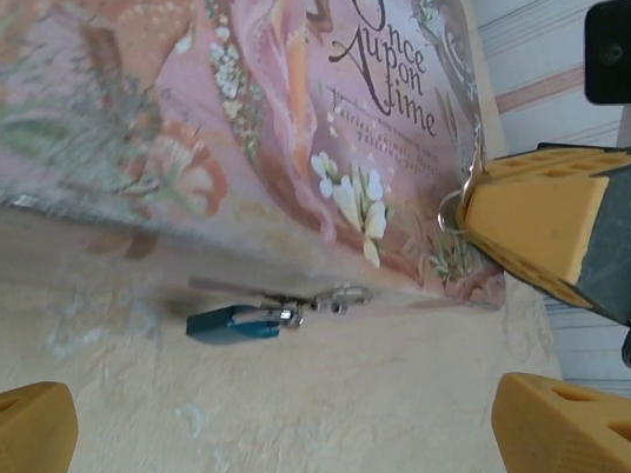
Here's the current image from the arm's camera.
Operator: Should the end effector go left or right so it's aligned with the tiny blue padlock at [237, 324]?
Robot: left
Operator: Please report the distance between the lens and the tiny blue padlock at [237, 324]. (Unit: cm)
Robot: approx. 15.3 cm
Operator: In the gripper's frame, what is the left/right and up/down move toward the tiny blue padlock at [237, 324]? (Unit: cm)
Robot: 1.4 cm to the left / 2.3 cm down
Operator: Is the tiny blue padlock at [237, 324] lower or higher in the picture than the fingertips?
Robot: higher
